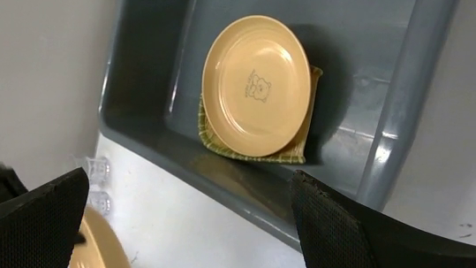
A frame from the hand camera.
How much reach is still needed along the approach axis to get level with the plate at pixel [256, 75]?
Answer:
about 303 mm
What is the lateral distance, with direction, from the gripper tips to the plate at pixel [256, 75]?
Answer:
right 82 mm
